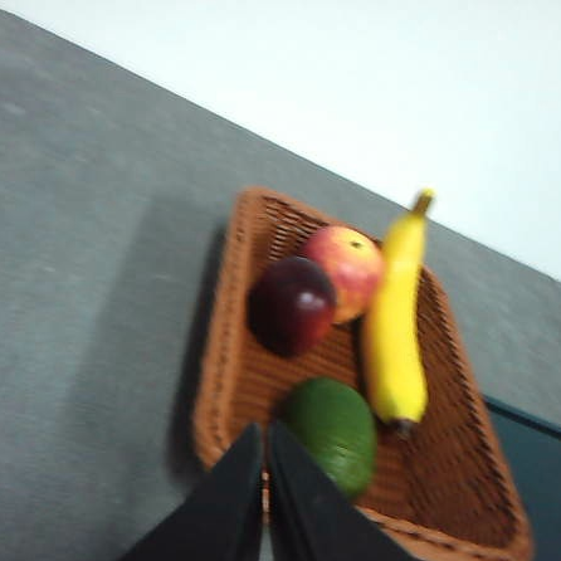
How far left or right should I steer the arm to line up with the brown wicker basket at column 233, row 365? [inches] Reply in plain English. Something like 0.7 inches left.
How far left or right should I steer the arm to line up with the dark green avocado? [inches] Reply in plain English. Something like 1.3 inches right.
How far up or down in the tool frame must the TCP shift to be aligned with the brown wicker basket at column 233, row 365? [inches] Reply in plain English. Go 2.6 inches down.
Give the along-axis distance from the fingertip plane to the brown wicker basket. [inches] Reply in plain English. I'd say 6.6 inches.
